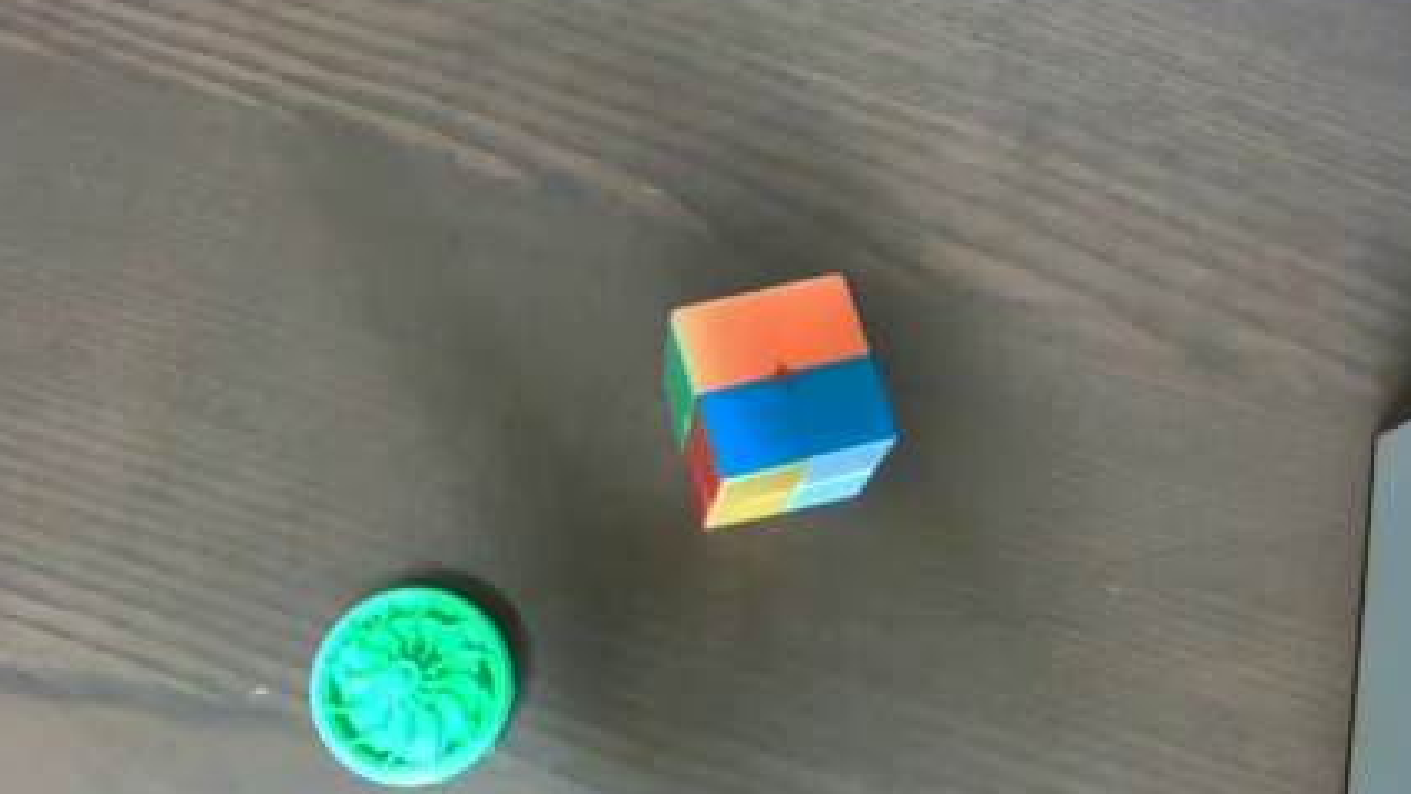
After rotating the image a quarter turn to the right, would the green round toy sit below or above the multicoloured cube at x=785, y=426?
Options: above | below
above
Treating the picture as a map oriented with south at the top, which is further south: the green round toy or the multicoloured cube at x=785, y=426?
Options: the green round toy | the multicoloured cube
the multicoloured cube
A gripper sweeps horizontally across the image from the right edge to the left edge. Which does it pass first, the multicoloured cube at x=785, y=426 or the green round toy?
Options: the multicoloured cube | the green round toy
the multicoloured cube
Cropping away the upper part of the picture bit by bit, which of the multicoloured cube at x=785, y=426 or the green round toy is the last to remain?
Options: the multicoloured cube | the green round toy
the green round toy
